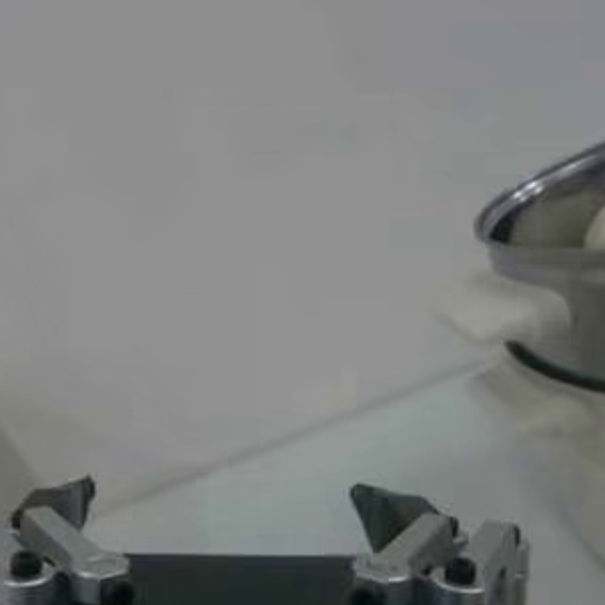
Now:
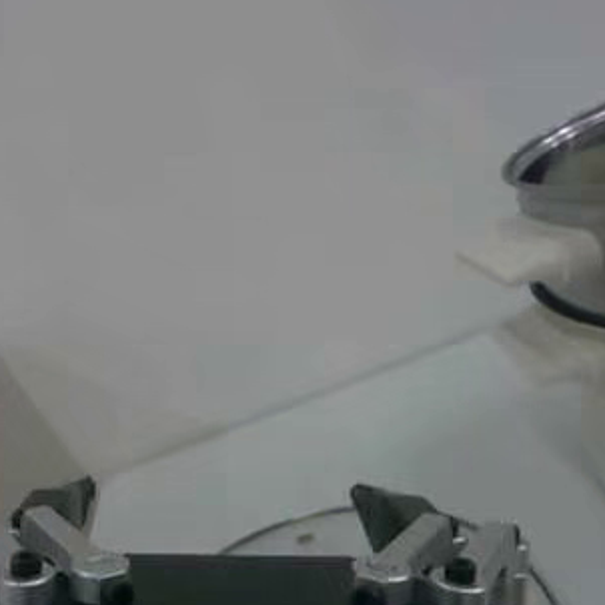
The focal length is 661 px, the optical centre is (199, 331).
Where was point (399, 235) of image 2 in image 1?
[377, 279]
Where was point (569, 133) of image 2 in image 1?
[537, 187]
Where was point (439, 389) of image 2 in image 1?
[419, 433]
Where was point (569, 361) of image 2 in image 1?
[543, 418]
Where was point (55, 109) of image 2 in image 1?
[34, 155]
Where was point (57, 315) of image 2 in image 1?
[36, 359]
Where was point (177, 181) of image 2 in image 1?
[156, 226]
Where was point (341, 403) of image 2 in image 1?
[322, 447]
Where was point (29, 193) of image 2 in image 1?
[8, 238]
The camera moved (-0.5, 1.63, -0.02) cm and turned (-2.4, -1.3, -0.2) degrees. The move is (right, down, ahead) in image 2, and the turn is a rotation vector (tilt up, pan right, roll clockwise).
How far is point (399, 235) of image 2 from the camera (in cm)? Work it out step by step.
In image 1: (377, 279)
Lens distortion: small
Corrected for the turn = (377, 279) rotated by (2.4, 1.3, 0.2) degrees = (394, 251)
Shift in y = 251 − 235 = 16 px
Pixels from centre = 251 − 331 = -80 px
Depth = (focal length × move down − pixels from centre × move ahead) / shift = (661 × 1.63 − (-80) × (-0.02)) / 16 = (1077.43 − 1.6) / 16 = 1075.83 / 16 = 67.2 cm
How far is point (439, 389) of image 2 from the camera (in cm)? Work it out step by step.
In image 1: (419, 433)
Lens distortion: small
Corrected for the turn = (419, 433) rotated by (2.4, 1.3, 0.2) degrees = (434, 406)
Shift in y = 406 − 389 = 17 px
Pixels from centre = 406 − 331 = 75 px
Depth = (focal length × move down − pixels from centre × move ahead) / shift = (661 × 1.63 − 75 × (-0.02)) / 17 = (1077.43 − (-1.5)) / 17 = 1078.93 / 17 = 63.5 cm
